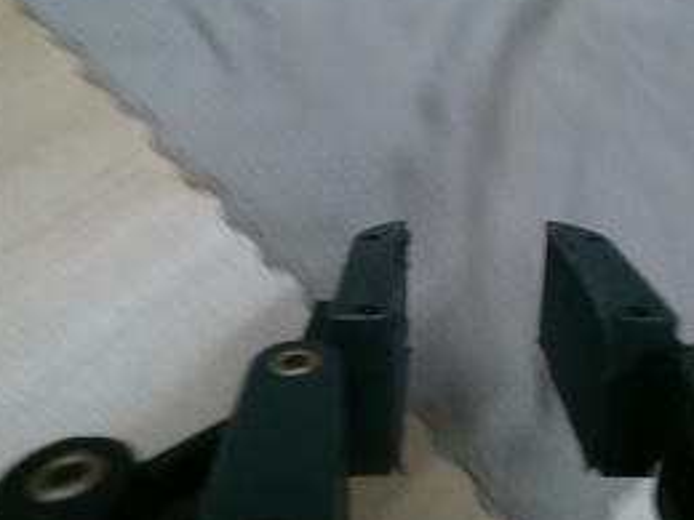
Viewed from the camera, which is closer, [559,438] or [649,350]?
[649,350]

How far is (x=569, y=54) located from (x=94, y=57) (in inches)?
4.93

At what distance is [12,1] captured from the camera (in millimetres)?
159

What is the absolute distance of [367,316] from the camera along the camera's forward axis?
75mm

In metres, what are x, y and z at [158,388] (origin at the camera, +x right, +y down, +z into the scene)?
(-0.037, 0.026, 0.122)

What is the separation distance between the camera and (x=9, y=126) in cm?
14.5

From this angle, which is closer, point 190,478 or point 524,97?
point 190,478

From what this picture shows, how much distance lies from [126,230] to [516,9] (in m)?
0.119

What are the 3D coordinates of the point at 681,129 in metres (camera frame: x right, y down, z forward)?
(0.090, -0.035, 0.144)

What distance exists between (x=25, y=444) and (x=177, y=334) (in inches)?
1.30

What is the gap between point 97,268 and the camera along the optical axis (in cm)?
13.1

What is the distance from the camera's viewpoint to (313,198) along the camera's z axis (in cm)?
13.7

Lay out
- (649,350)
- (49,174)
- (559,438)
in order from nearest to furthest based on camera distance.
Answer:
(649,350) → (559,438) → (49,174)

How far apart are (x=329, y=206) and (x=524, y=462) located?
70mm

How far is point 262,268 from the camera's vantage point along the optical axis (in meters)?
0.131

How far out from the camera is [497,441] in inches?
4.59

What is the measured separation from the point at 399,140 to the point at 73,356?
86 mm

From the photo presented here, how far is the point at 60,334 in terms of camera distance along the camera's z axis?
0.126 m

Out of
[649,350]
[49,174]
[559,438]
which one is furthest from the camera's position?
[49,174]

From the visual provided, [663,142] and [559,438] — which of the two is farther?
[663,142]

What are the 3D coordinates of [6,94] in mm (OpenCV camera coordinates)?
(-81, -40, 148)

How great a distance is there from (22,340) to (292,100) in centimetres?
8.0

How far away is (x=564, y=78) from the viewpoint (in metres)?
0.149
